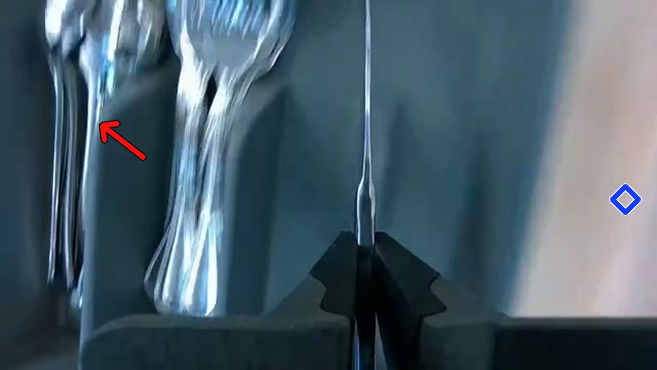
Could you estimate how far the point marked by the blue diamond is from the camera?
16.6 centimeters
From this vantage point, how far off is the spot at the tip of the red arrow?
14.1 centimeters
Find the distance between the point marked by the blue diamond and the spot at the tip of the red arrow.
25.1 centimeters
